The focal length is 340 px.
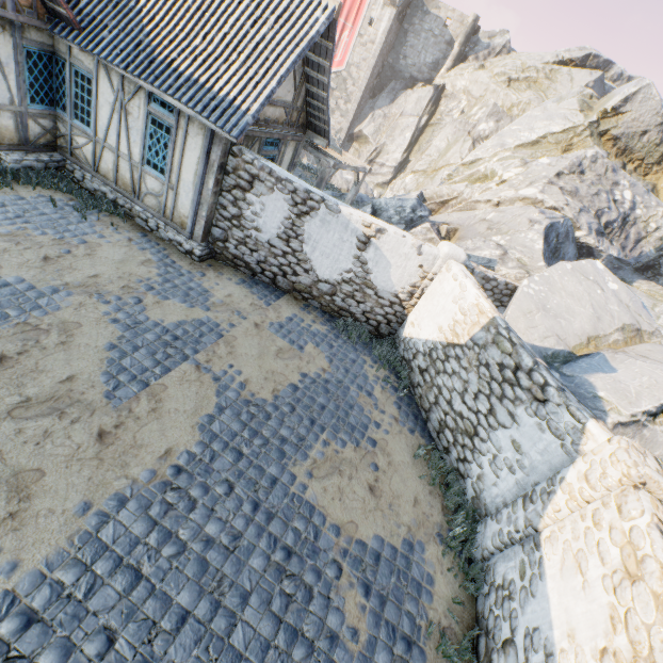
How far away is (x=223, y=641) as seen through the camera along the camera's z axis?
395 centimetres

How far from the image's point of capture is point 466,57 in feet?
109

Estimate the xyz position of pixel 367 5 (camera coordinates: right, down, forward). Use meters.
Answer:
(3.39, -30.81, 31.91)

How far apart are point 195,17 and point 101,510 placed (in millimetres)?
9848

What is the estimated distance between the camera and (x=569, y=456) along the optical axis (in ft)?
17.4

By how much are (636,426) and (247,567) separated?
20.8 ft

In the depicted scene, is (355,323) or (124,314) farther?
(355,323)

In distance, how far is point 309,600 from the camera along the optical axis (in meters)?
4.59

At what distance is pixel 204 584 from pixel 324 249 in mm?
7303

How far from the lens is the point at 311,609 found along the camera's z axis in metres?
4.52

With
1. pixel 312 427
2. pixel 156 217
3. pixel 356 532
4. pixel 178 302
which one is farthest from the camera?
pixel 156 217

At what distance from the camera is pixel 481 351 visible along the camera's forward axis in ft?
23.6

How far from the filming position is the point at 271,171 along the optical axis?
26.8 ft

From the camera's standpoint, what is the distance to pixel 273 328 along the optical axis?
850 cm

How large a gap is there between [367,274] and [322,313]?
5.75 feet

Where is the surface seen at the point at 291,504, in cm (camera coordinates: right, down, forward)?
(-63, 274, 544)

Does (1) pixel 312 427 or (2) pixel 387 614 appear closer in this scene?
(2) pixel 387 614

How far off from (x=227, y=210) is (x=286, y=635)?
8554 millimetres

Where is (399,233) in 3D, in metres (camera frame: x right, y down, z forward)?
(1.71, -2.46, 8.56)

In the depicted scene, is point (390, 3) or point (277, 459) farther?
point (390, 3)

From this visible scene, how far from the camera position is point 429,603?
518 centimetres

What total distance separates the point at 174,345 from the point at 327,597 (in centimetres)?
501

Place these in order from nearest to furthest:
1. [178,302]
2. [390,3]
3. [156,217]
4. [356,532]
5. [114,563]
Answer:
[114,563] → [356,532] → [178,302] → [156,217] → [390,3]
